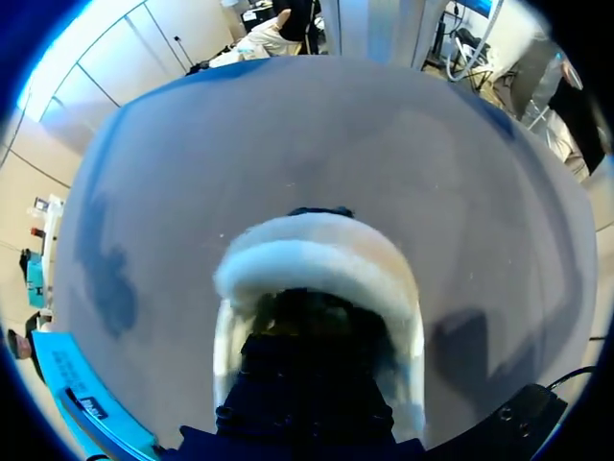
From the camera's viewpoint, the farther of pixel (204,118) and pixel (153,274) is pixel (204,118).
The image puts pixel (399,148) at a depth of 170 mm.
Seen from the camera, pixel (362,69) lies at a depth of 208 mm.
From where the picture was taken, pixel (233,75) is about 238 mm away.
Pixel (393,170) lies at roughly 165 mm from the camera.
